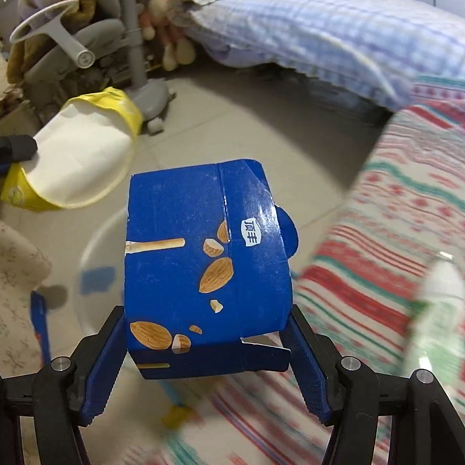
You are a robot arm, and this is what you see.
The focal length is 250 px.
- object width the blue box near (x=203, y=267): 0.074 m
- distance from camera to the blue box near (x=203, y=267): 0.108 m
